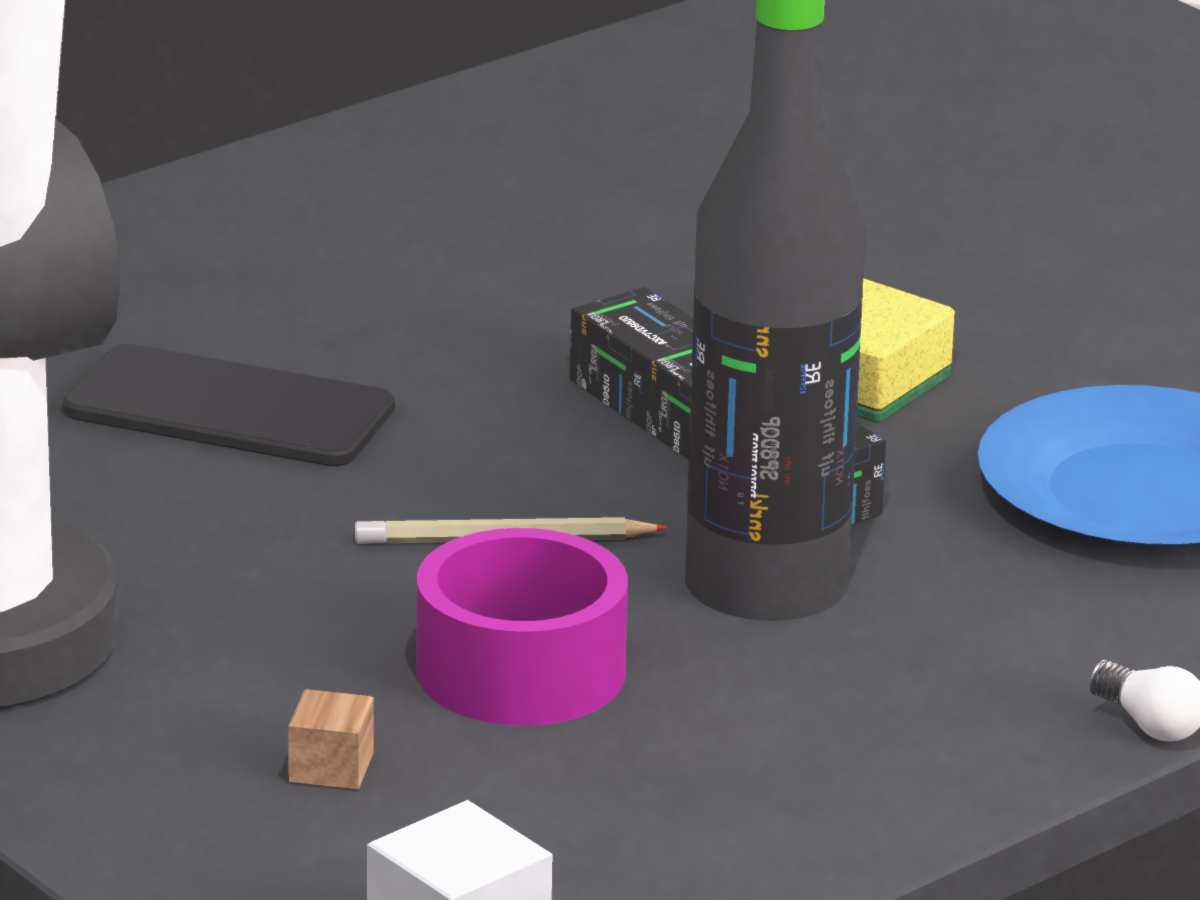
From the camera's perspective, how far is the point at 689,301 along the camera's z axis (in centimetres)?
267.0

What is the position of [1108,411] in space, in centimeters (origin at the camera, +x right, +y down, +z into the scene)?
(24.9, -1.9, 254.4)

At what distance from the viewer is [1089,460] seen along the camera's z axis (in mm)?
2516

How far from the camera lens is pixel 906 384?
256.5 cm

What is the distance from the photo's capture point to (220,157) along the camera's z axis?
2.81 meters

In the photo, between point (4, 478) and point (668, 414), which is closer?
point (4, 478)

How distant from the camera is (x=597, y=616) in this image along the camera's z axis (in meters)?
2.28

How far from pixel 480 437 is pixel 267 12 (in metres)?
2.05

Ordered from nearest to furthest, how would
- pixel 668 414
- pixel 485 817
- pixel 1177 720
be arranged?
pixel 485 817 < pixel 1177 720 < pixel 668 414

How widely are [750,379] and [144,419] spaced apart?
35.3cm

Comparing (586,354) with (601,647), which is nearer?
(601,647)

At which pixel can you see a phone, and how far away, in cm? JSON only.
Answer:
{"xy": [230, 404], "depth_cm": 254.1}

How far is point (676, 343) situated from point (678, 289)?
0.15 m

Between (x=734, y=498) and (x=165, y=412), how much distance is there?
0.33m

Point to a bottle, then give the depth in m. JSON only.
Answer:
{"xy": [776, 345], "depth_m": 2.314}

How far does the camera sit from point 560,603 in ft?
7.74

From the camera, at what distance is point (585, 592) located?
2.35m

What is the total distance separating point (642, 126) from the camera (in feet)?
9.38

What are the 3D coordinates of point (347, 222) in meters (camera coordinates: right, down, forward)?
(-0.133, -0.120, 2.744)
